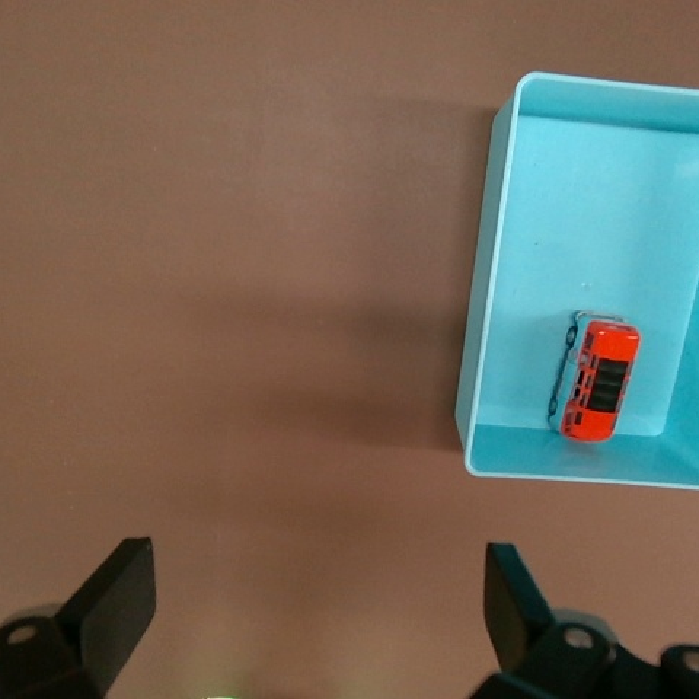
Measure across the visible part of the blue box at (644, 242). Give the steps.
Physical span ≈ 31.8 cm
Endpoints: (613, 482), (664, 88)
Span in pixels = √((664 − 613)² + (482 − 88)²) = 397 px
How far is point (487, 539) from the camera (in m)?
0.609
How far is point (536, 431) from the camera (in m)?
0.569
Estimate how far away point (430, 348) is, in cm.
55.7
